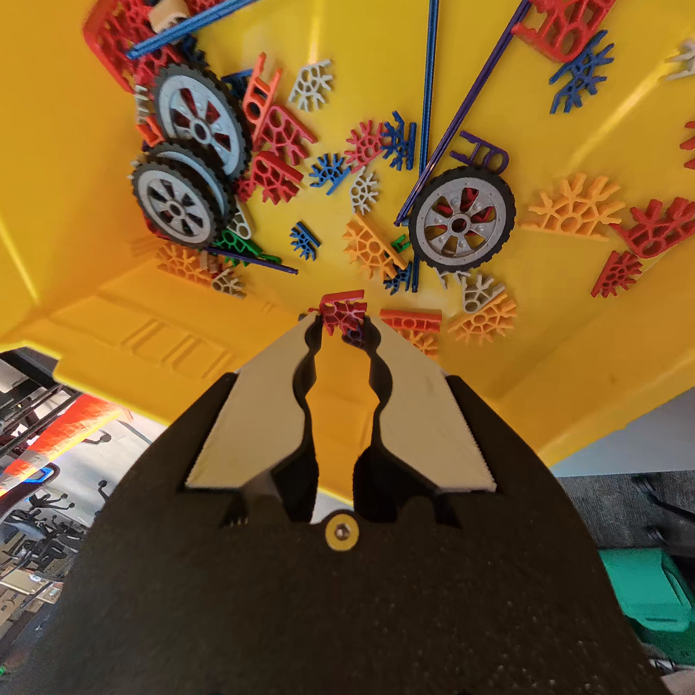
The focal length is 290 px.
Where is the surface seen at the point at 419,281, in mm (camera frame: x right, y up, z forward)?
(41, 38, 168)

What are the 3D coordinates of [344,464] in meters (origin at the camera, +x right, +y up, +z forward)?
(-0.002, -0.060, 0.150)

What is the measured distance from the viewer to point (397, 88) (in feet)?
0.388

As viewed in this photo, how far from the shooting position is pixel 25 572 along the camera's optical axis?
3649 millimetres

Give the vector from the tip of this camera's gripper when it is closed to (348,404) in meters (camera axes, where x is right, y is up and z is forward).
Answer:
(0.001, -0.048, 0.022)

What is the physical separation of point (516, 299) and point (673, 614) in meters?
2.027

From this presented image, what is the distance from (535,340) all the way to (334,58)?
0.560 ft

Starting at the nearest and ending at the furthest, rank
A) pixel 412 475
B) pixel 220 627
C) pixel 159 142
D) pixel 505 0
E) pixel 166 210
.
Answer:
1. pixel 220 627
2. pixel 412 475
3. pixel 505 0
4. pixel 159 142
5. pixel 166 210

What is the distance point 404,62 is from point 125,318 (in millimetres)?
185

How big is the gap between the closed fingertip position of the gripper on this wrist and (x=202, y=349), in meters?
0.087

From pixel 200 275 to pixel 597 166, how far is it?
0.213m

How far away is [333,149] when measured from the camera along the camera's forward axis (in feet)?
0.449

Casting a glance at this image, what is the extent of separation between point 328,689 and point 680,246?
193 mm

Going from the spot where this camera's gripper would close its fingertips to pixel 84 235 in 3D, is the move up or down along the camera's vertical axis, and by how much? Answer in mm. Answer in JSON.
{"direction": "up", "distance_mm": 44}

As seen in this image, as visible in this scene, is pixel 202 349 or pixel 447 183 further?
pixel 202 349

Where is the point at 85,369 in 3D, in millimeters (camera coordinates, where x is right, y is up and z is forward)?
(-129, -11, 144)

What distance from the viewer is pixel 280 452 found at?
0.070 metres

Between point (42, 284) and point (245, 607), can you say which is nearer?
point (245, 607)

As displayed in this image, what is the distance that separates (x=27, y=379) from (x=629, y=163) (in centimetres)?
263.4

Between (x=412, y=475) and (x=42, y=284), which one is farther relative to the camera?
(x=42, y=284)

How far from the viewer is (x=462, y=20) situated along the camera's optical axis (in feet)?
0.340

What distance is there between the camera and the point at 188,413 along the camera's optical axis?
3.15 inches

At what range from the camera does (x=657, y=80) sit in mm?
101

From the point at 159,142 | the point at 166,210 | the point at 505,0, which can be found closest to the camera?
the point at 505,0

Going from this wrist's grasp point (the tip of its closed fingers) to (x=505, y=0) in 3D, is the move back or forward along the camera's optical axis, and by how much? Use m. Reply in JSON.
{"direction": "back", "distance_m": 0.054}

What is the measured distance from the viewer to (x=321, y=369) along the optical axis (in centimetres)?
18.5

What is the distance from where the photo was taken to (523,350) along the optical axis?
178 millimetres
